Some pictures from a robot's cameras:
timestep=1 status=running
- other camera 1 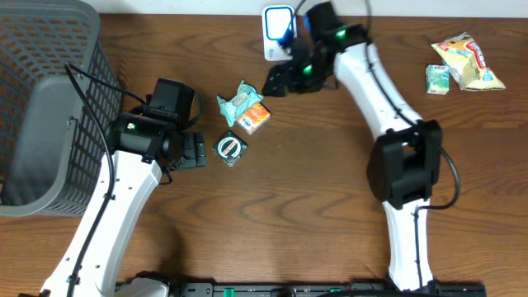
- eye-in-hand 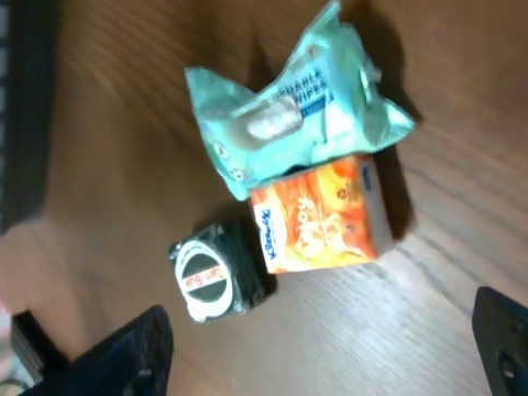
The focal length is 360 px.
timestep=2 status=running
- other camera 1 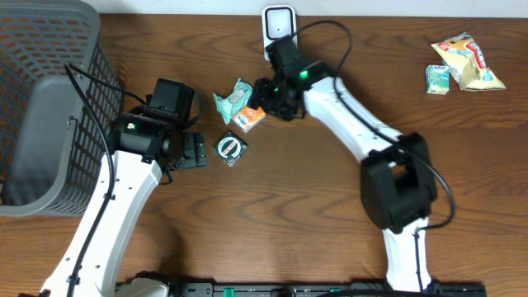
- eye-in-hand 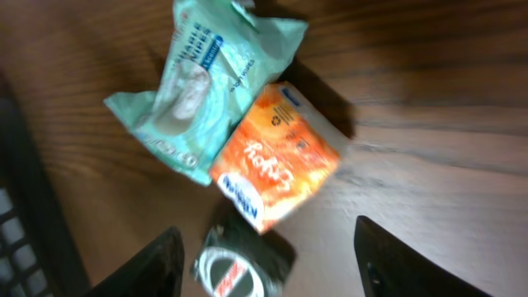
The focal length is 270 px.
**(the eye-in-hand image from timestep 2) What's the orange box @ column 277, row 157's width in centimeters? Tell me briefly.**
Just about 7.0 centimetres.

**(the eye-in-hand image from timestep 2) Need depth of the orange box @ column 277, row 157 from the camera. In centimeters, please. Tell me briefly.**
Around 13.4 centimetres.

